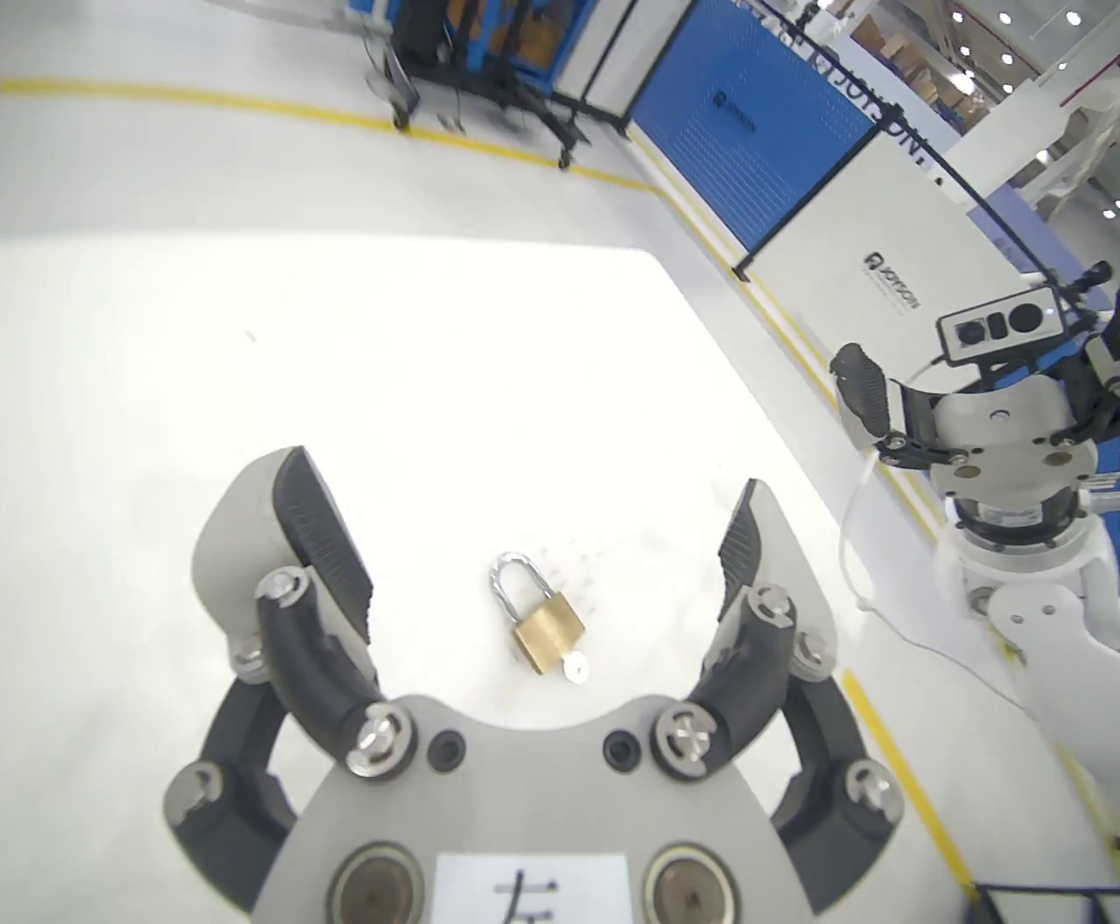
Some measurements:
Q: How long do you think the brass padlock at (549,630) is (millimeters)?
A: 101 mm
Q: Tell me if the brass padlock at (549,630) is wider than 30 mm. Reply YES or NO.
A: YES
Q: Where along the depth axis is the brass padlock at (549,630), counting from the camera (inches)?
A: 11.1 in
